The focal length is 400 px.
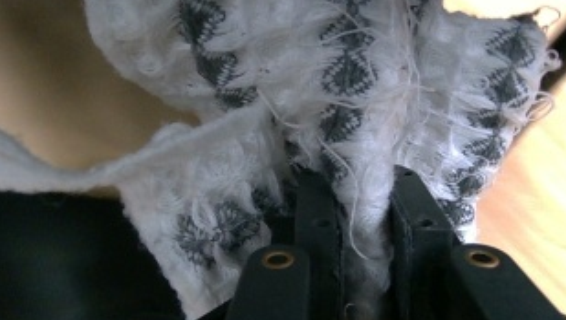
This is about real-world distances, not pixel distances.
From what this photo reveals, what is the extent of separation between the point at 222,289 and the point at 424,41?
74 mm

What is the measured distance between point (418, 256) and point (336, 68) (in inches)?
1.63

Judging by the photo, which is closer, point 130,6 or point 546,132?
point 130,6

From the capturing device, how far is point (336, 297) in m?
0.073

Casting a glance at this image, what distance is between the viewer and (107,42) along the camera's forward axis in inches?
3.72

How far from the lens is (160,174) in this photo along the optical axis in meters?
0.091

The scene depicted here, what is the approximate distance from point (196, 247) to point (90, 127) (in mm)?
72

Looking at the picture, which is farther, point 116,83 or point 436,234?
point 116,83

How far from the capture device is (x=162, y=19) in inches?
3.55

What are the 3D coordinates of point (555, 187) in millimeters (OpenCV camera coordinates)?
(122, 12, 166)

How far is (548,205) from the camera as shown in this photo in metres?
0.158

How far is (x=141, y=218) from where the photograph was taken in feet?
0.296

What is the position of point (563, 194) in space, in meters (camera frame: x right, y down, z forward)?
(0.124, 0.015, 0.164)

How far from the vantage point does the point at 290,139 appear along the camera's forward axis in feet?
0.298

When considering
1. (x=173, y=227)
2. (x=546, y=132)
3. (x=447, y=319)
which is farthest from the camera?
(x=546, y=132)

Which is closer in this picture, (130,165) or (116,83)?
(130,165)

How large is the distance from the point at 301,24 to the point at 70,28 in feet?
0.379

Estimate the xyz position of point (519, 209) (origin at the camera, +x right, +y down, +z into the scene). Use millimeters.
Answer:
(97, 20, 154)

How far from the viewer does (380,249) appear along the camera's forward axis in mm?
80

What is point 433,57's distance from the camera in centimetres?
9.3

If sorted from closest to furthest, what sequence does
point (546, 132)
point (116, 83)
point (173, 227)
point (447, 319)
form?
1. point (447, 319)
2. point (173, 227)
3. point (116, 83)
4. point (546, 132)

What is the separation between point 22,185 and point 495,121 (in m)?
0.111
